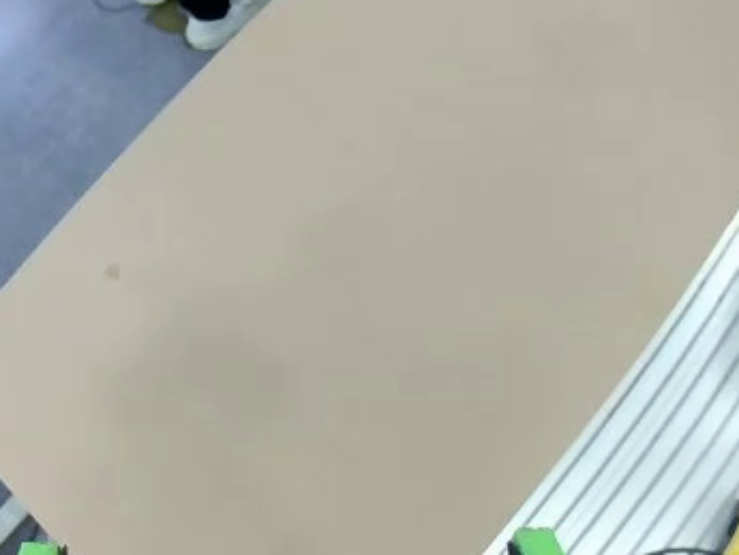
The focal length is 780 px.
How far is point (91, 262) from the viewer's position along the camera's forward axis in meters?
0.847

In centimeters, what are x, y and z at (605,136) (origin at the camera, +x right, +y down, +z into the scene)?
(26.6, -16.0, 84.1)

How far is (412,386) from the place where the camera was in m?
0.771

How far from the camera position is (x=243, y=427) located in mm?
772

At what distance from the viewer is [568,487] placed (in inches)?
33.77

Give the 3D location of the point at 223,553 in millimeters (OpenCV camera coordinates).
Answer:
(-143, 275, 732)

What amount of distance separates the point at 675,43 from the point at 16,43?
1.922m

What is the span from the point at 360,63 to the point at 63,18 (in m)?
1.589

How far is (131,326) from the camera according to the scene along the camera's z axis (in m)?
0.818

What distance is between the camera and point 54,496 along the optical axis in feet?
2.510

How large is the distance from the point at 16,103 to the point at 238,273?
5.099ft

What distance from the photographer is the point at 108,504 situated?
0.758m

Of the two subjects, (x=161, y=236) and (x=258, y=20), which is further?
(x=258, y=20)

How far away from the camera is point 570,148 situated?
0.840m

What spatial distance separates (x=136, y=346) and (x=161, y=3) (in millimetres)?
1518

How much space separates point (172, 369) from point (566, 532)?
1.575 ft

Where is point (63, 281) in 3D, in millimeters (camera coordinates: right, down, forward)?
(-349, 1, 843)

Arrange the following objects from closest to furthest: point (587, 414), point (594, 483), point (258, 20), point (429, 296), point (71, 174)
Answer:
point (587, 414) < point (429, 296) < point (594, 483) < point (258, 20) < point (71, 174)

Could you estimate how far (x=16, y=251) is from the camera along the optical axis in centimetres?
186.6

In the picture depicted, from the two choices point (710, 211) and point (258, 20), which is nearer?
point (710, 211)

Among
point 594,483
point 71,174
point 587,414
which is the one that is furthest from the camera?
point 71,174

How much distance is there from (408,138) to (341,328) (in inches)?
9.02
